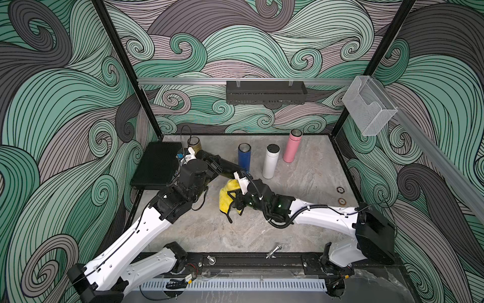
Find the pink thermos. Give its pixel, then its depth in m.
(292, 146), 0.997 m
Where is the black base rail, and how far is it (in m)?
(199, 264), 0.743 m
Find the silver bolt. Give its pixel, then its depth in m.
(278, 247), 0.771 m
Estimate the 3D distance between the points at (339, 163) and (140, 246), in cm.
108.0
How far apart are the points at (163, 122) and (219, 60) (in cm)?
55.7
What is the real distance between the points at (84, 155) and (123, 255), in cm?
46.6
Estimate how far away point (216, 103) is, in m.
1.101
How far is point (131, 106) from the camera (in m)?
0.966
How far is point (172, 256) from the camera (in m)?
0.629
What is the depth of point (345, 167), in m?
1.128
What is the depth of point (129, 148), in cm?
95.5
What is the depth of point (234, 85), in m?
0.959
